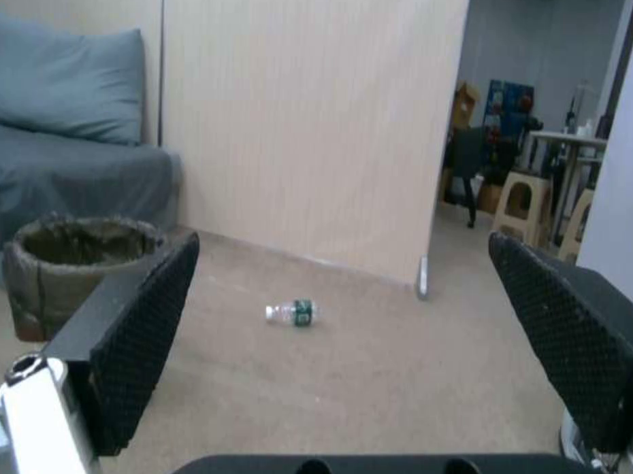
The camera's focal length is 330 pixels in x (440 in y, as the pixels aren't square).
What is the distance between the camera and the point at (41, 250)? Somewhere near 62 centimetres.
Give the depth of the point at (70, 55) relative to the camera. The point at (70, 55) sits about 144 centimetres away.
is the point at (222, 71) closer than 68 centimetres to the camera No
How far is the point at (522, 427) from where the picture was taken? About 81 centimetres from the camera.
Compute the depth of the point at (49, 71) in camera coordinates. 140 centimetres, roughly.
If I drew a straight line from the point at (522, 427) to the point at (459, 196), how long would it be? Roughly 330 centimetres.
